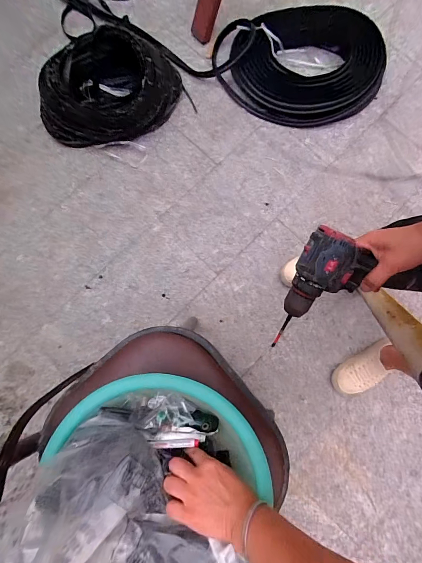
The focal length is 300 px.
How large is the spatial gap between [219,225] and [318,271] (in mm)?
692

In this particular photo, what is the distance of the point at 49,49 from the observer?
1314mm

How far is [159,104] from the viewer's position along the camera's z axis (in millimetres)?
1105

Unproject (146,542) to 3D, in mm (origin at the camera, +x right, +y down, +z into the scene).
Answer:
(-80, 326, 361)

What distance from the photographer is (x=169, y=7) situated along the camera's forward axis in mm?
1347

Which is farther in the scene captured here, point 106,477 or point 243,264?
point 243,264

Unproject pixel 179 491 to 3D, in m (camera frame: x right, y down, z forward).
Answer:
(-0.041, 0.278, 0.382)

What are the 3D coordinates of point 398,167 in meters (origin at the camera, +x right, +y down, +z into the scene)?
(0.704, -0.426, 1.111)

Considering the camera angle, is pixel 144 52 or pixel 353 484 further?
pixel 144 52

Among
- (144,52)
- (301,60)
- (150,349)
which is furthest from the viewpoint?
(301,60)

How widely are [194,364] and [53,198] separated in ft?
2.99

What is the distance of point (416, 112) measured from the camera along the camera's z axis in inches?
46.49

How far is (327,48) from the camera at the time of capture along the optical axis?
4.065 feet

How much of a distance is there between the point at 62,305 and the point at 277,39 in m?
1.29

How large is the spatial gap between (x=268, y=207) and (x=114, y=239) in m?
0.56

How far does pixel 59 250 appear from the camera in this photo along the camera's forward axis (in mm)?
1064

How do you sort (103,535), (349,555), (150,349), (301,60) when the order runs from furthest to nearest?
(301,60) > (349,555) > (150,349) > (103,535)

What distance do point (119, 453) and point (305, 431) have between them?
0.71m

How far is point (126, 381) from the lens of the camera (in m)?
0.42

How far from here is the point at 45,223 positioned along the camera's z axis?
1.09m

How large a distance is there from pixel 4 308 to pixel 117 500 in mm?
910

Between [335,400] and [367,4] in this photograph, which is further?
[367,4]

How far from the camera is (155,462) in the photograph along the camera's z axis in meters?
0.41
